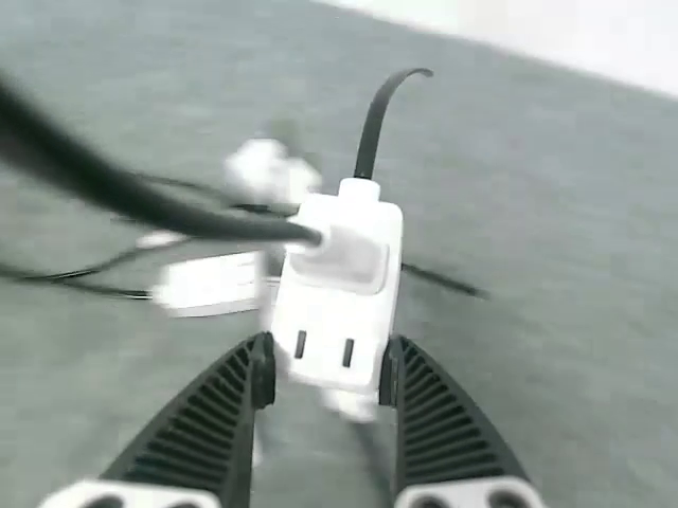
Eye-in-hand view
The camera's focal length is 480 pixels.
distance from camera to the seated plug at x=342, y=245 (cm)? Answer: 12.1 centimetres
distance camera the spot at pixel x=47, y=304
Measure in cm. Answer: 26.6 centimetres
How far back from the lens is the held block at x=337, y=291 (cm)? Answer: 12.5 centimetres
